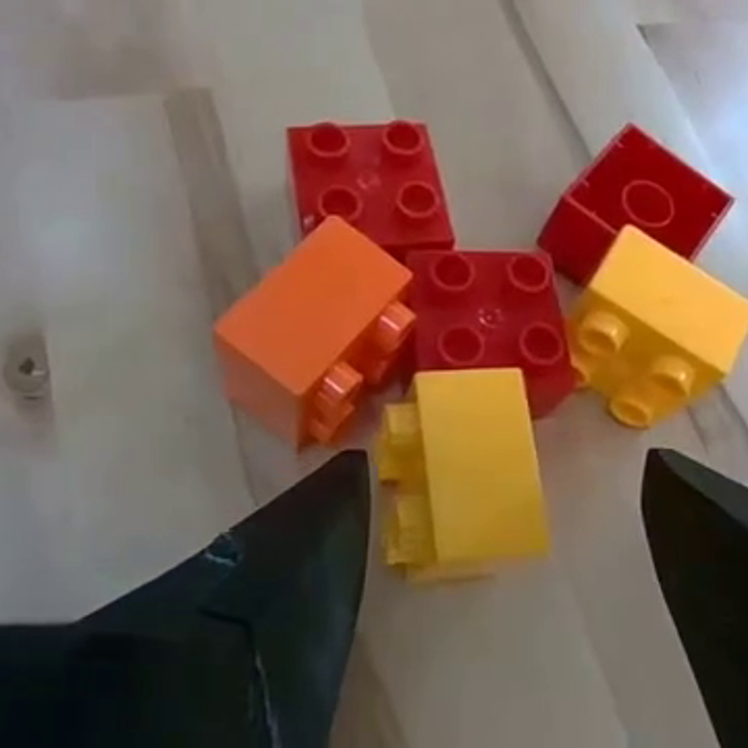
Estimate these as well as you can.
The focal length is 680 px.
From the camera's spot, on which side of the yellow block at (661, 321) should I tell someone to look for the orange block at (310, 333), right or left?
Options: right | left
left
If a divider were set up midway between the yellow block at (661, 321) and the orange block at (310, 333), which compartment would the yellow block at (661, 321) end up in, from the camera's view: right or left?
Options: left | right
right
